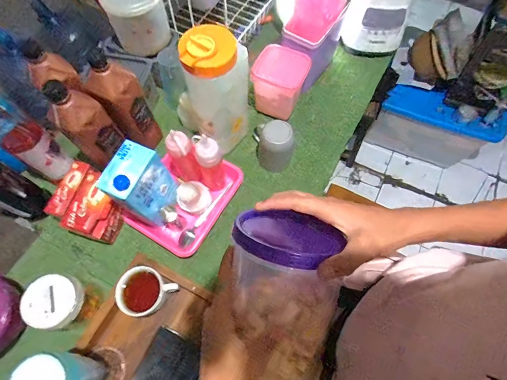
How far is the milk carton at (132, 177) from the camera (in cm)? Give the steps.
Endpoints: (105, 168), (175, 217)
Actual size: about 15.5 cm
Size in the image = sqrt((175 - 105)^2 + (217 - 168)^2) = 85 px
Focal length: about 300 px
Distance from the camera = focal length * actual size / size in the image = 300 * 15.5 / 85 = 54.7 cm
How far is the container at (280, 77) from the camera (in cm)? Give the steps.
Endpoints: (288, 47), (261, 113)
Actual size: about 16.8 cm
Size in the image = sqrt((288 - 261)^2 + (113 - 47)^2) = 71 px
Distance from the camera = focal length * actual size / size in the image = 300 * 16.8 / 71 = 71.0 cm
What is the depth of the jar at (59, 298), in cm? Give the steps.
Endpoints: (19, 303), (99, 303)
Actual size: about 14.2 cm
Size in the image = 99 - 19 = 80 px
Distance from the camera = focal length * actual size / size in the image = 300 * 14.2 / 80 = 53.2 cm
